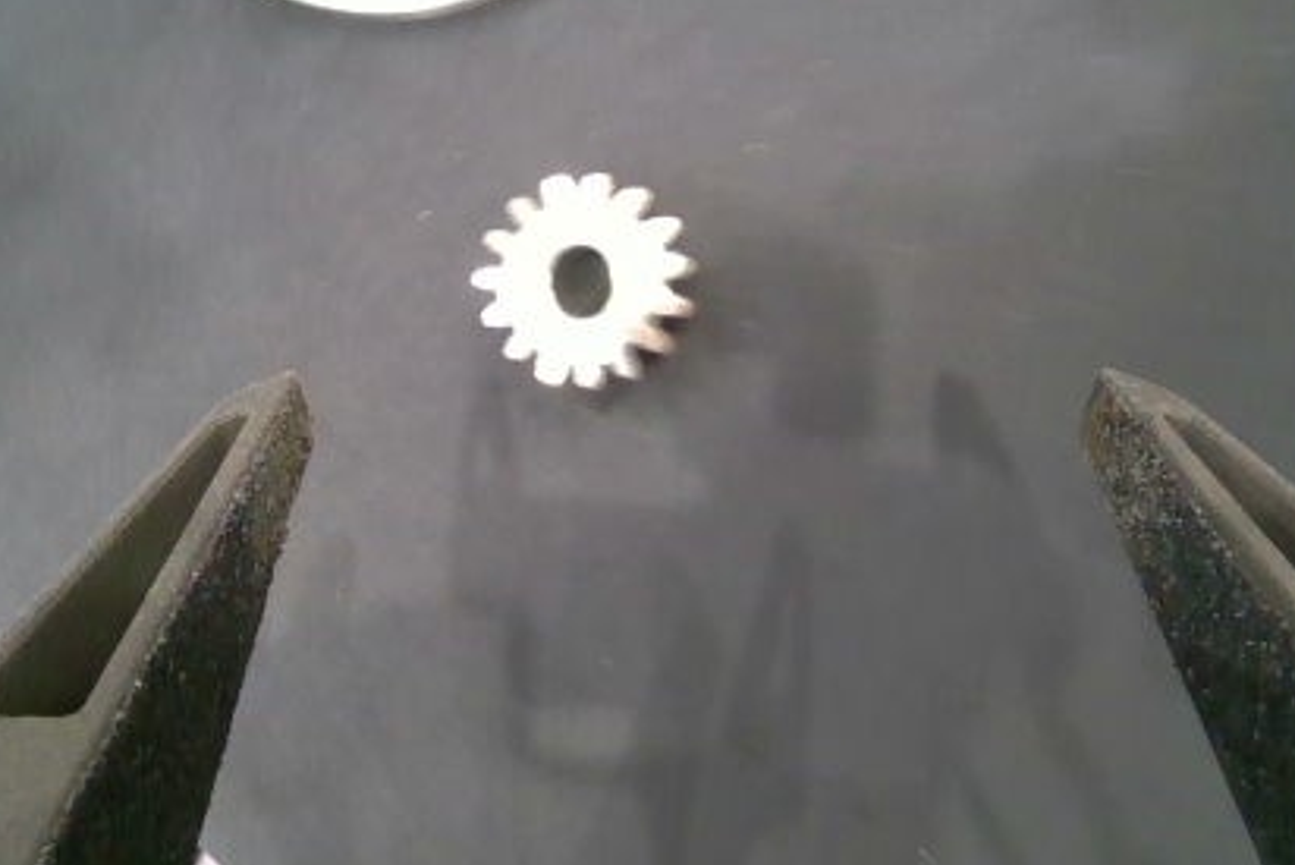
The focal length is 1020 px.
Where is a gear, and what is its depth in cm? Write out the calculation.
Pixel: (583, 228)
Endpoints: (555, 179), (609, 369)
Span in pixels = √((609 − 555)² + (369 − 179)²) = 198 px
Physical span ≈ 3.9 cm
Depth = focal length × physical span / span in pixels = 1020 × 3.9 / 198 = 20.1 cm
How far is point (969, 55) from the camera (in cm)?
20.7
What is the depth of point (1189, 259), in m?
0.206
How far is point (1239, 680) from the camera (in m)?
0.092
